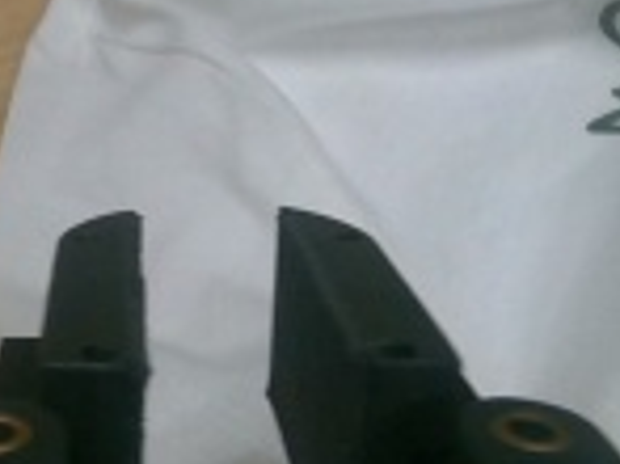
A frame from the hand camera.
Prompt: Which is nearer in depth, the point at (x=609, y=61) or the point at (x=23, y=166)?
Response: For the point at (x=609, y=61) versus the point at (x=23, y=166), closer to the camera is the point at (x=23, y=166).

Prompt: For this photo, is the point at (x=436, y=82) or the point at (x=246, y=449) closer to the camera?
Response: Comparing the point at (x=436, y=82) and the point at (x=246, y=449), the smaller distance from the camera belongs to the point at (x=246, y=449).

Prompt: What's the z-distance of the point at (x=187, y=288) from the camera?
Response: From where the picture was taken, the point at (x=187, y=288) is about 184 millimetres away.

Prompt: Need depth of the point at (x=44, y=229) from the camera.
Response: The estimated depth of the point at (x=44, y=229) from the camera is 189 millimetres.

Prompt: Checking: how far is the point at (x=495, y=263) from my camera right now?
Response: From the viewpoint of this photo, the point at (x=495, y=263) is 210 millimetres away.

